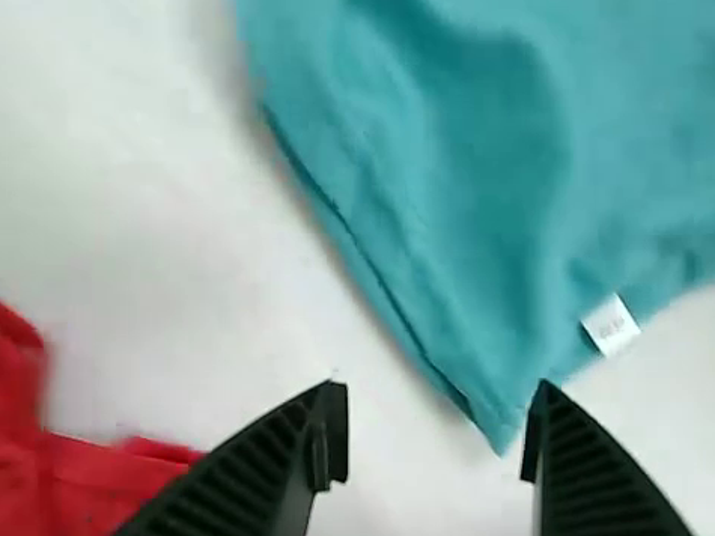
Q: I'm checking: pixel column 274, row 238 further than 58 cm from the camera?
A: Nope
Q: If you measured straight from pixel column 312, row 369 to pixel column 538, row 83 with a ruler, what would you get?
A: approx 12.7 cm
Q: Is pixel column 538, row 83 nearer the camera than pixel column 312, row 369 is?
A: Yep
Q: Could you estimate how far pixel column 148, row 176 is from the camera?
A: It's roughly 24.7 cm from the lens.
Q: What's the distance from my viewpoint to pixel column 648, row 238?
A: Maybe 22.5 cm.
